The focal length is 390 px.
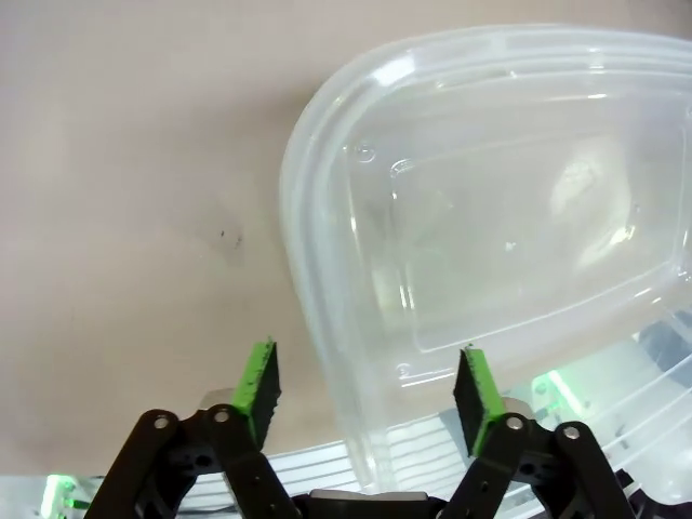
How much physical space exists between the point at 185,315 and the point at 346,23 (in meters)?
0.16

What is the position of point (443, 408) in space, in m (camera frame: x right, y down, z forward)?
(0.068, 0.100, 0.257)

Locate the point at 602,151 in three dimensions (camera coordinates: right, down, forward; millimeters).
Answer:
(157, -69, 197)

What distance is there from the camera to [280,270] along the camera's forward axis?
192 mm

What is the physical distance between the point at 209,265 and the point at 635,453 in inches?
16.28

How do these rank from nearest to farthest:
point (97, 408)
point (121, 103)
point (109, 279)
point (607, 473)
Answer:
point (607, 473) < point (121, 103) < point (109, 279) < point (97, 408)

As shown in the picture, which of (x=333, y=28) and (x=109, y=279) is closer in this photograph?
(x=333, y=28)

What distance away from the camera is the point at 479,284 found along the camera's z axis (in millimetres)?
218

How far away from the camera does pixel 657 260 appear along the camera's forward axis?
24.6 cm

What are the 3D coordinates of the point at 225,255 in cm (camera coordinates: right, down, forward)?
(-5.8, -0.5, 18.4)

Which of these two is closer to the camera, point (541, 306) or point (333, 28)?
point (333, 28)

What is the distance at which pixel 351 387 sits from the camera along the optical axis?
0.756 ft

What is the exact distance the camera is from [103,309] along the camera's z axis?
0.18 metres

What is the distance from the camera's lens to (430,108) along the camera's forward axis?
0.563 feet

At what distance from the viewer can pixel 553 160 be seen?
0.19 metres

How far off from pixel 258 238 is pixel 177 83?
8.2cm

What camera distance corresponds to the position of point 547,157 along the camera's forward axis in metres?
0.19

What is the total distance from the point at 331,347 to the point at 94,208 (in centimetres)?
14.5

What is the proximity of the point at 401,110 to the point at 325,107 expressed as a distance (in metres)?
0.04

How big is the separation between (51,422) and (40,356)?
63mm

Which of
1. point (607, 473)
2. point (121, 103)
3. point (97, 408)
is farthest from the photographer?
point (97, 408)

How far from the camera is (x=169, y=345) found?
0.649 ft
